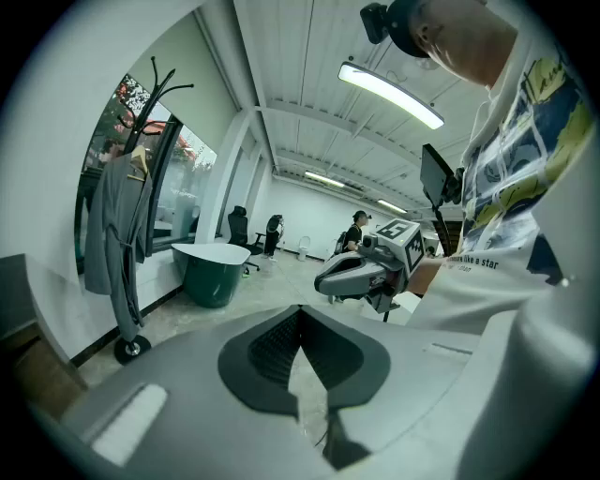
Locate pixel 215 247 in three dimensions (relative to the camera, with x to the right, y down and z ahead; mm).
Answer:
(-1133, 133, 1716)

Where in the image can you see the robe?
(112, 220)

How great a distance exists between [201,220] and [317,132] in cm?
254.5

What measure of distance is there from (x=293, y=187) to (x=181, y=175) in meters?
3.965

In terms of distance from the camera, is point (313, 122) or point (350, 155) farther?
point (350, 155)

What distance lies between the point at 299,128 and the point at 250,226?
2.721 m

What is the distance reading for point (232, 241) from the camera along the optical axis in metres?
2.469

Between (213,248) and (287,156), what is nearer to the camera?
(213,248)

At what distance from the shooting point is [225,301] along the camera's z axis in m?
1.300

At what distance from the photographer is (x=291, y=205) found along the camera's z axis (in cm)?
494.4

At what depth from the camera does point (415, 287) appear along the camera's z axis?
0.768 feet

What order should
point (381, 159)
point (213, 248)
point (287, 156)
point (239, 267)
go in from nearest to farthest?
point (239, 267), point (213, 248), point (381, 159), point (287, 156)

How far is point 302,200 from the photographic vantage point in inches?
194.73

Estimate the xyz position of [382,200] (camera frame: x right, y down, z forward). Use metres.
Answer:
(2.718, -1.259, 4.209)

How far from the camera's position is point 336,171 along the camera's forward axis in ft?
11.714

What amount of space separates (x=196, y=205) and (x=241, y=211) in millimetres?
1016

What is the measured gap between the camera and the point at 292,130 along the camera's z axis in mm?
2431

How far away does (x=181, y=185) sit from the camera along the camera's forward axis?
1303mm
